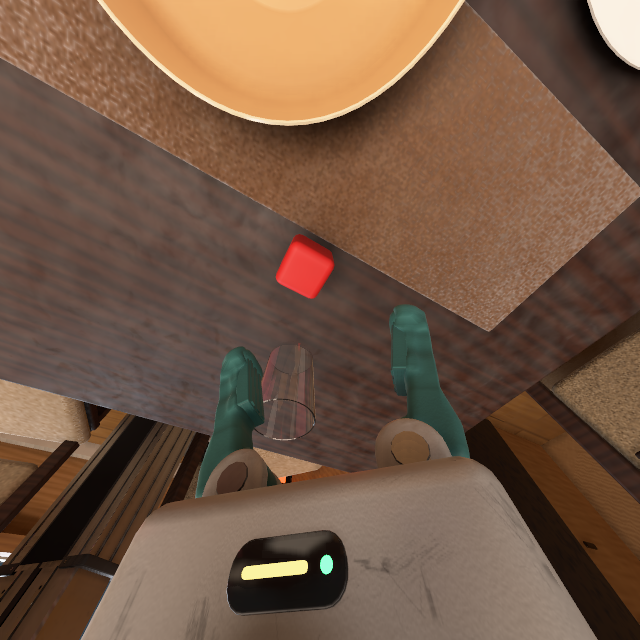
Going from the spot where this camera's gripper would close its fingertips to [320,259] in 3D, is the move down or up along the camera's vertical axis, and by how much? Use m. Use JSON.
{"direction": "up", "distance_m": 0.072}

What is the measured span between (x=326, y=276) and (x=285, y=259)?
0.045m

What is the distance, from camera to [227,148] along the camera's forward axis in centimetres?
20.9

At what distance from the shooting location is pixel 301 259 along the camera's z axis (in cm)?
22.2

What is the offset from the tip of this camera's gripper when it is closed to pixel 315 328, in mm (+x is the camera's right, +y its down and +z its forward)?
(-7, 0, 201)

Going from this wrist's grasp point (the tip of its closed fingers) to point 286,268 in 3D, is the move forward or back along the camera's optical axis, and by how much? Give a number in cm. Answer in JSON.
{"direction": "forward", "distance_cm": 10.4}

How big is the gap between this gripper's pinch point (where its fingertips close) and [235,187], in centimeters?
19.7

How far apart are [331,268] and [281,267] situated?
2.01 inches

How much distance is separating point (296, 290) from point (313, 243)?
0.054m

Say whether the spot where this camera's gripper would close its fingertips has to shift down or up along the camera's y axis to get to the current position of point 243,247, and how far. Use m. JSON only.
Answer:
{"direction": "up", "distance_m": 0.097}

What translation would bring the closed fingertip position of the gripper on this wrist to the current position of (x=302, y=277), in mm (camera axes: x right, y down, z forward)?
(-19, -56, 109)

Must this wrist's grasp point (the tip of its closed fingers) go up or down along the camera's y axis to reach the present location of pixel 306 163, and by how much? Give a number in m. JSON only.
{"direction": "up", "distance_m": 0.163}

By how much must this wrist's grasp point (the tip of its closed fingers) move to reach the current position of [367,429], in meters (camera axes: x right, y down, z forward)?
(0.095, 0.208, 0.328)

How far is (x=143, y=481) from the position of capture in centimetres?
54.9

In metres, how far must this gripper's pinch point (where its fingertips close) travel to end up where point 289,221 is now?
0.179

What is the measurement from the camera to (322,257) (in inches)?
8.81

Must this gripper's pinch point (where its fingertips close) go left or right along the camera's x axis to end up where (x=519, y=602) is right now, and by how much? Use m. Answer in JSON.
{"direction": "right", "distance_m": 0.023}

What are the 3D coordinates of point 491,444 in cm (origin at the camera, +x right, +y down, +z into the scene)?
(106.2, 77.1, 138.9)

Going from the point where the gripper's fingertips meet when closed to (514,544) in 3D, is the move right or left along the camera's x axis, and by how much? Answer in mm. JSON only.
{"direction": "right", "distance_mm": 25}

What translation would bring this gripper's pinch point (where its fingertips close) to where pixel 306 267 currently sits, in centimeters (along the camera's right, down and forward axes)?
(-1.4, -6.5, 10.3)
